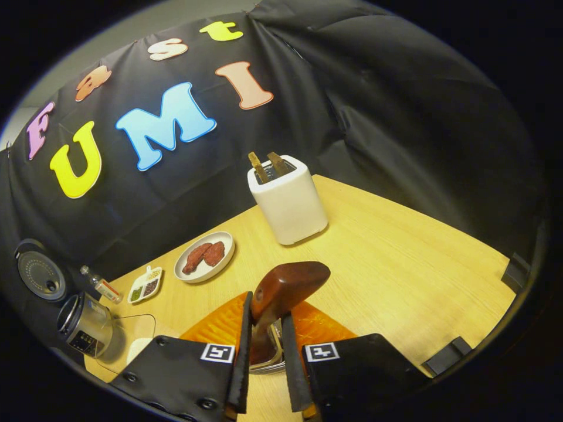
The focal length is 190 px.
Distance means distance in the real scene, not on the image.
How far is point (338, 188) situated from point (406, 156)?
1.338ft

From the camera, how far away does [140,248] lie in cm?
65.7

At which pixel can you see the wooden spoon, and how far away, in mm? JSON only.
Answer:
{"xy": [286, 291], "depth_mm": 81}

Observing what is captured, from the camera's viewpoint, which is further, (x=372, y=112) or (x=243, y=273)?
(x=372, y=112)

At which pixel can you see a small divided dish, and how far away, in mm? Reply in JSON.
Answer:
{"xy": [146, 285], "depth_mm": 460}

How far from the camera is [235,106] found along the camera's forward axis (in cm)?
67.1

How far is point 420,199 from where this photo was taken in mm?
676

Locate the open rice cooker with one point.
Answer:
(85, 326)

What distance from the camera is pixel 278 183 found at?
1.100 feet

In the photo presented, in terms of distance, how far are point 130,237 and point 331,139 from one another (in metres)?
1.119

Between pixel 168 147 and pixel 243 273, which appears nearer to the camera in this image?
pixel 243 273

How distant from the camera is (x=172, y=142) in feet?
2.000

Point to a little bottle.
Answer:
[100, 285]

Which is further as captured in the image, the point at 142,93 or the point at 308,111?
the point at 308,111

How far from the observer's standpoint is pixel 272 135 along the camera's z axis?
779 millimetres

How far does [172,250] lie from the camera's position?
0.654m

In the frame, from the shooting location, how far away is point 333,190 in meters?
0.586

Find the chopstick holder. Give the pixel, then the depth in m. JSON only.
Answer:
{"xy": [289, 203], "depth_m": 0.353}

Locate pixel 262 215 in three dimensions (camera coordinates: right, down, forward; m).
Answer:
(-0.062, 0.019, 0.619)

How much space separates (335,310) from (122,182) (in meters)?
0.850

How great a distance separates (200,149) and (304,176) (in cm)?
53.0

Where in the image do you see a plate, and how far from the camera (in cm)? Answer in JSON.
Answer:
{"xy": [204, 257], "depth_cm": 48.6}

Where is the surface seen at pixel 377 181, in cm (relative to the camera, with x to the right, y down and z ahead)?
(48.2, -16.5, 85.0)
